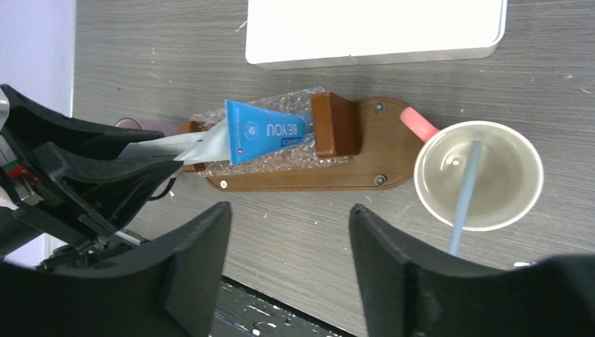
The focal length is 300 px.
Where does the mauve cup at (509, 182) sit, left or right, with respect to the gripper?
right
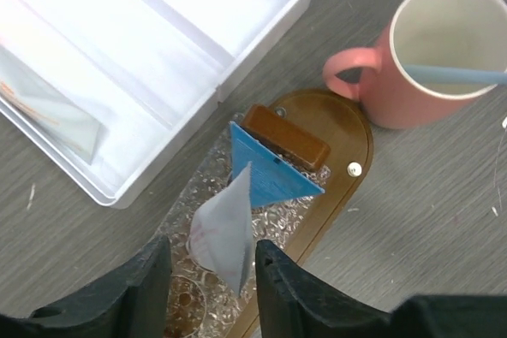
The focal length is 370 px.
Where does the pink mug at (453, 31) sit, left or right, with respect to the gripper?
right
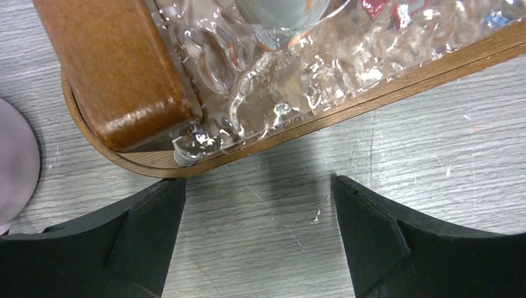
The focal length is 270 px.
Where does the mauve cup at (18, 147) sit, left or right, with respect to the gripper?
left
